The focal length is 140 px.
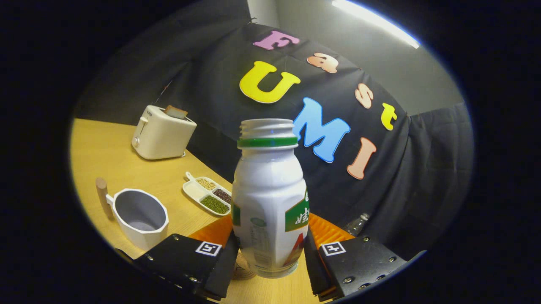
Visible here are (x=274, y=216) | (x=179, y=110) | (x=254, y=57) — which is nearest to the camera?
(x=274, y=216)

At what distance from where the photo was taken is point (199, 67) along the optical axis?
2.339 feet

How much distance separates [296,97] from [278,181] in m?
0.798

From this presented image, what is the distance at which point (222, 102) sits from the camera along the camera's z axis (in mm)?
727

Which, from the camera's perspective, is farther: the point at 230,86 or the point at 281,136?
the point at 230,86

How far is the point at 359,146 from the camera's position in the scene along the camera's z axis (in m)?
0.764

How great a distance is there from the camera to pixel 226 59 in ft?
2.356

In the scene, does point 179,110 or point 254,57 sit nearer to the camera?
point 179,110

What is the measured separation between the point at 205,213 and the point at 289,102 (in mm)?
742

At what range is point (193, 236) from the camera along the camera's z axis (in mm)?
75

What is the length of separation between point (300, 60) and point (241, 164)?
1.050 meters

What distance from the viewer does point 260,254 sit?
83mm

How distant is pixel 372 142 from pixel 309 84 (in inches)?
23.91

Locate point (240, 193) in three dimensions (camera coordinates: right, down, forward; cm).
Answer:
(-2.0, 2.5, 8.1)

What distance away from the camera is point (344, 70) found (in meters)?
0.750

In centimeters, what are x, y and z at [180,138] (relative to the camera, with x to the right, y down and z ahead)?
(-35.4, -8.2, 43.6)

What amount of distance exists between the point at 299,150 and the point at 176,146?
598 millimetres

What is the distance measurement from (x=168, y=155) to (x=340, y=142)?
2.838 feet

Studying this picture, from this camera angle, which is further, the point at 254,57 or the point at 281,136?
the point at 254,57

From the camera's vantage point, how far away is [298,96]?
74.1 cm

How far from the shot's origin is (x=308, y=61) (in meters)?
0.740

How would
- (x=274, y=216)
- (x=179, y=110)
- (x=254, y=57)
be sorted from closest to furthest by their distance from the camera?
(x=274, y=216)
(x=179, y=110)
(x=254, y=57)

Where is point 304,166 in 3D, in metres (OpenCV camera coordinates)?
(0.172, 0.058, 0.751)
